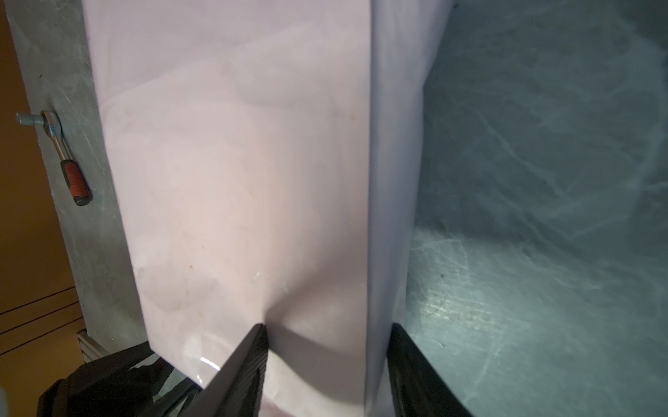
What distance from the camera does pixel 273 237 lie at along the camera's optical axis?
8.2 cm

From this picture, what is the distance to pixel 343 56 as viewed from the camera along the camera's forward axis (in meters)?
0.058

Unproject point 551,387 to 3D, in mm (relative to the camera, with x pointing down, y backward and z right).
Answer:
(87, -117, 113)

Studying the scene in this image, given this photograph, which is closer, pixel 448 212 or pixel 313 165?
pixel 313 165

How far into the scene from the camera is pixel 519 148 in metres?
0.107

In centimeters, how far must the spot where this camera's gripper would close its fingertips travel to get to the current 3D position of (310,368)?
1.2

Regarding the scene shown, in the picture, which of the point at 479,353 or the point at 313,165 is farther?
the point at 479,353

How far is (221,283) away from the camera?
3.85 inches

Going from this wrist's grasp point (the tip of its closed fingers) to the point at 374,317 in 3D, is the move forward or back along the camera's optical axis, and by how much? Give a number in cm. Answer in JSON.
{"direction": "back", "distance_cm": 1.8}

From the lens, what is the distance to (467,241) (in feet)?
0.405

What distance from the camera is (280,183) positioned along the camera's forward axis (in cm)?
7.4

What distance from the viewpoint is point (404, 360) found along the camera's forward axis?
74 millimetres

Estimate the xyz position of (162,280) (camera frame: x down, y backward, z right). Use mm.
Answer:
(37, -117, -82)

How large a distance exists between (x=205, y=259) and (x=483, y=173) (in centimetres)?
13.4

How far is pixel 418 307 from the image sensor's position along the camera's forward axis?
0.142 meters

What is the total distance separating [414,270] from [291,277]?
3.44 inches

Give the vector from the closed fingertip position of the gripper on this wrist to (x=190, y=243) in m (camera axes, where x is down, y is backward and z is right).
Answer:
(-0.034, -0.006, -0.057)

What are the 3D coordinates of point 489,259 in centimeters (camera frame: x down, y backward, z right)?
(2.8, -12.0, 8.4)

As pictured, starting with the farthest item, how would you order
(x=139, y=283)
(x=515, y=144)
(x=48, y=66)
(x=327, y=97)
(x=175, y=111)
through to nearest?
(x=48, y=66)
(x=139, y=283)
(x=515, y=144)
(x=175, y=111)
(x=327, y=97)

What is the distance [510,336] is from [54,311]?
2.598 ft

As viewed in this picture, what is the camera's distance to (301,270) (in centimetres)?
8.0

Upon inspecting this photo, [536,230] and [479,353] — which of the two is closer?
[536,230]

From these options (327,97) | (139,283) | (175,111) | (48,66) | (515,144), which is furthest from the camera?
(48,66)

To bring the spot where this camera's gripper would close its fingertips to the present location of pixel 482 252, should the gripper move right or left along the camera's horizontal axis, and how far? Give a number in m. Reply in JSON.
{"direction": "right", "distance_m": 0.082}

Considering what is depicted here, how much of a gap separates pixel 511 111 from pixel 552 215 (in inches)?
1.88

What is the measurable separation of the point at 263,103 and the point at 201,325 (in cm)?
10.1

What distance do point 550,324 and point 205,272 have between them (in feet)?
0.534
